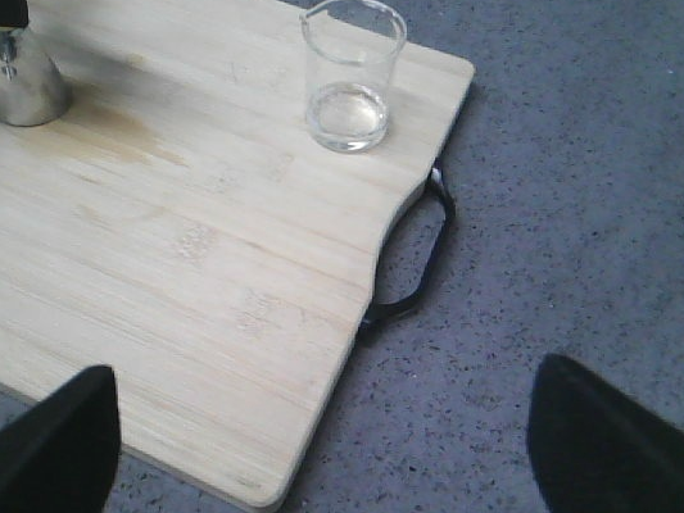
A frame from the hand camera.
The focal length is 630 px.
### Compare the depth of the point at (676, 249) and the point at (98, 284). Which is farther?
the point at (676, 249)

